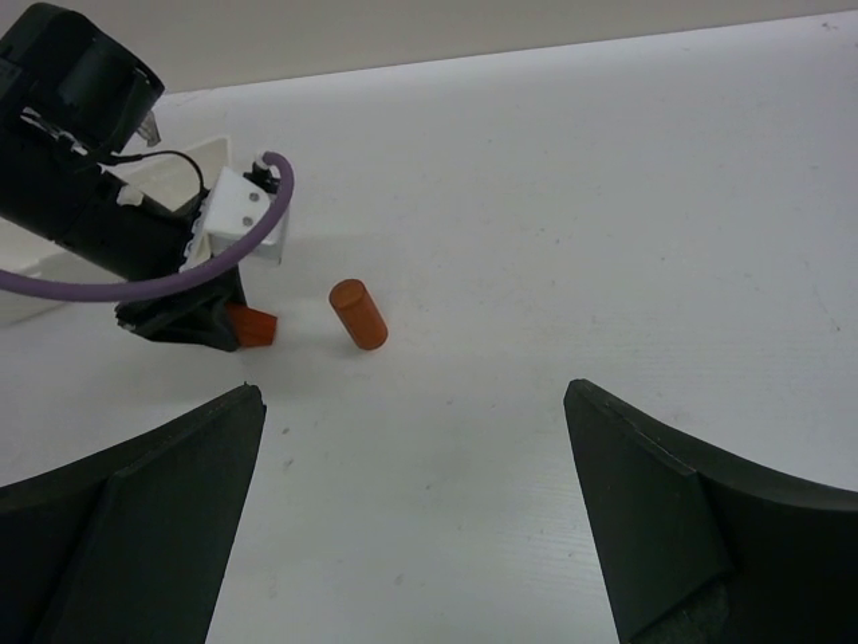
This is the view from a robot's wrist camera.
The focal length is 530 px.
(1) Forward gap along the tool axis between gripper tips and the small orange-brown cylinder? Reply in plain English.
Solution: Estimated 0.182 m.
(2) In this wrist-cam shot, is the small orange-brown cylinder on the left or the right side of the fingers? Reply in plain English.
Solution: For the small orange-brown cylinder, it's left.
